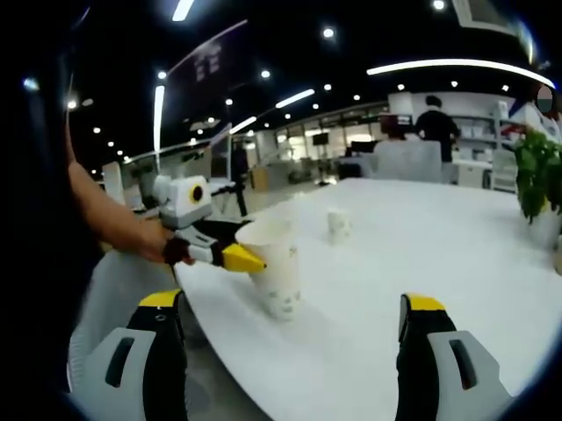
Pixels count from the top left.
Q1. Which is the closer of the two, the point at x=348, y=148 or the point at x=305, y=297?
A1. the point at x=305, y=297

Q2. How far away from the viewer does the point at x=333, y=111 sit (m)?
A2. 4.97 m

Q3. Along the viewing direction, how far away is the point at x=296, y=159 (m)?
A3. 5.48 m

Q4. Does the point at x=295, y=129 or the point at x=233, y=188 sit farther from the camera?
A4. the point at x=295, y=129

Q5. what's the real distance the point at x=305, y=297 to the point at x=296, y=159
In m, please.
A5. 5.49 m

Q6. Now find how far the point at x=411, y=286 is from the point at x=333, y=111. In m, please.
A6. 5.82 m

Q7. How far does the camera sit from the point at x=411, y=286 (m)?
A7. 0.24 m

